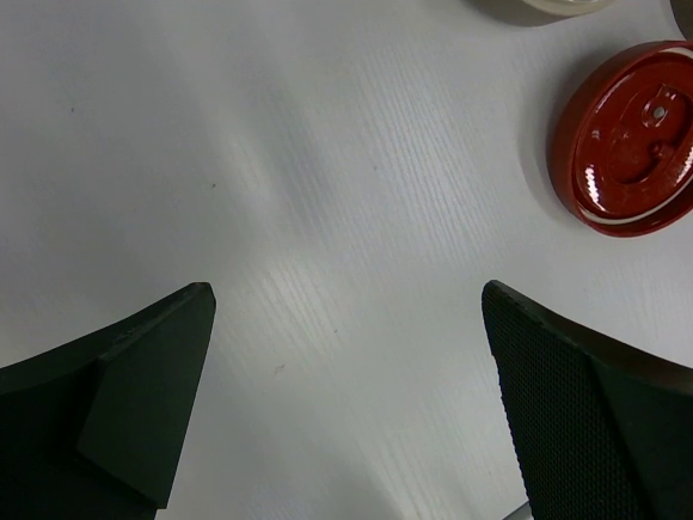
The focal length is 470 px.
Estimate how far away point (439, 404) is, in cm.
29.8
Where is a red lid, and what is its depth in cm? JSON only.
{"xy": [633, 156], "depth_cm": 28.8}
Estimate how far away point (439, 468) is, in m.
0.308
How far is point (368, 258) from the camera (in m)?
0.265
